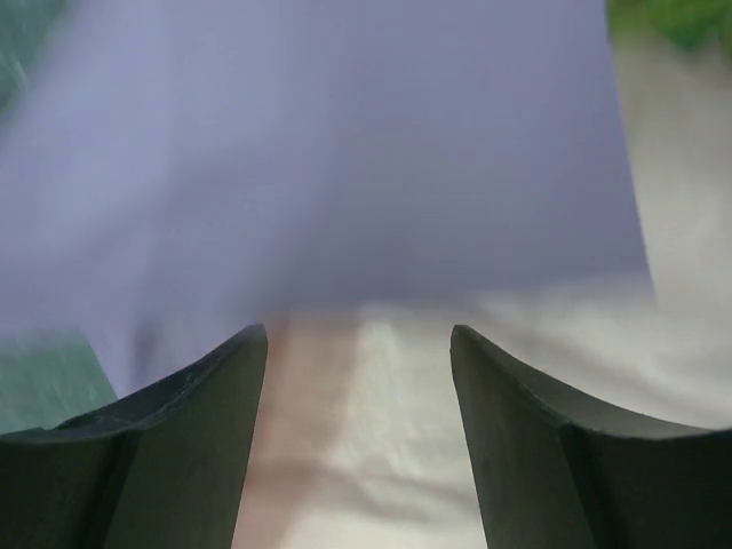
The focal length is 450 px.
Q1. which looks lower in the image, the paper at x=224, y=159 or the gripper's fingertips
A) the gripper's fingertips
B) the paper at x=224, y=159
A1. A)

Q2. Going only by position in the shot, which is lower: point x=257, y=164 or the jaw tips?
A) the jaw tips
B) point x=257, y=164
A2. A)

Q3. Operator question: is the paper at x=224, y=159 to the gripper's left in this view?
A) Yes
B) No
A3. A)

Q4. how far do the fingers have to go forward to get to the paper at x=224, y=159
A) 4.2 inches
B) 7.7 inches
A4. A)

